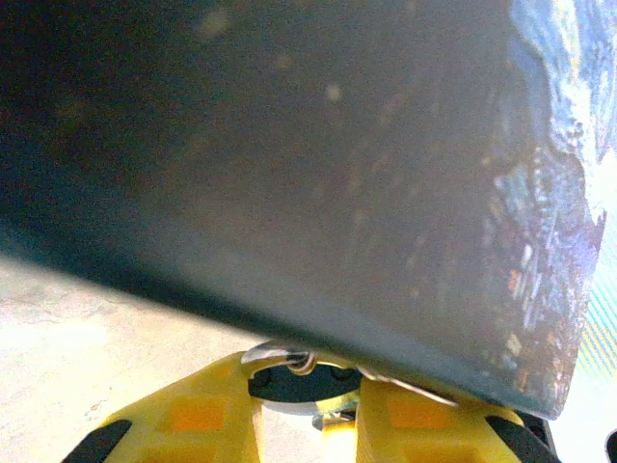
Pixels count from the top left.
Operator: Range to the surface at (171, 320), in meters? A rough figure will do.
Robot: I'd say 0.13 m.
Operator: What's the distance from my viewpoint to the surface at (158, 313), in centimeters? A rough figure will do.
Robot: Approximately 13 cm.
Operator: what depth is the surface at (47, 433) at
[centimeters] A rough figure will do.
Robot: Roughly 11 cm.
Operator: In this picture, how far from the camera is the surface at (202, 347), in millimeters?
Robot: The camera is 150 mm from the surface at (202, 347).
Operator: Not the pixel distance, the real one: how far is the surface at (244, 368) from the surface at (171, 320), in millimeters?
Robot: Estimated: 63 mm.
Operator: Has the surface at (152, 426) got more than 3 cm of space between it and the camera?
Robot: Yes
